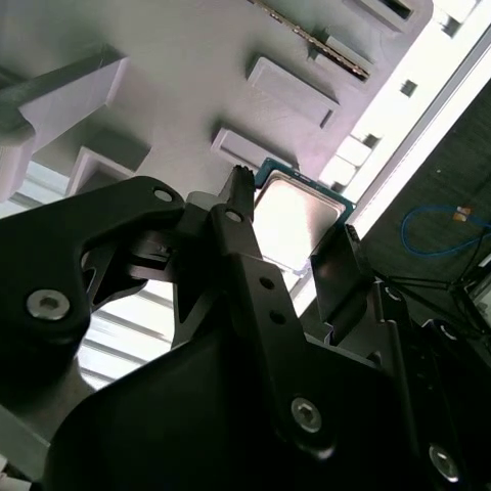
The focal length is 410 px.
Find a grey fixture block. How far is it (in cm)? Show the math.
Location: (267, 77)
Edge pixels: (253, 68), (332, 117)
Span in pixels = sqrt((332 - 253)**2 + (117 - 68)**2) = 93 px
True span ~ 5.6 cm
Distance = focal length * true span / span in pixels = 410 * 5.6 / 93 = 24.7 cm
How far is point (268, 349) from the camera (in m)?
0.07
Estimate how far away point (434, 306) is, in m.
1.10
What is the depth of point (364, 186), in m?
0.29
